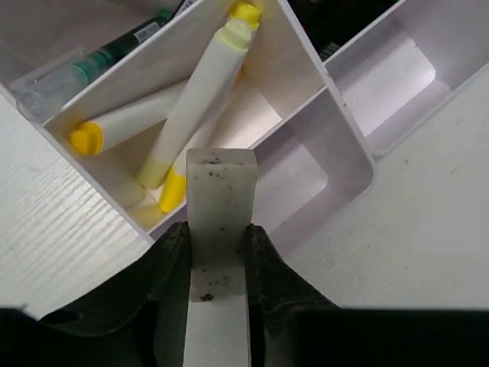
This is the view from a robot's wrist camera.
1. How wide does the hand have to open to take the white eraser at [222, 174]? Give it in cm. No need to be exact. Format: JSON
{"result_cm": 2}
